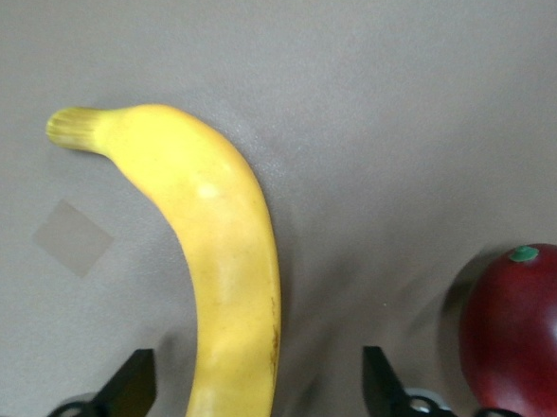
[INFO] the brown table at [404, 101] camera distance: 16 cm
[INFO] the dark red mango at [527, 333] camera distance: 12 cm
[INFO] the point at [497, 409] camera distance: 10 cm
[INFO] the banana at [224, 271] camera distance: 13 cm
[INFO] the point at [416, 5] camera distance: 16 cm
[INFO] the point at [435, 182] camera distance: 16 cm
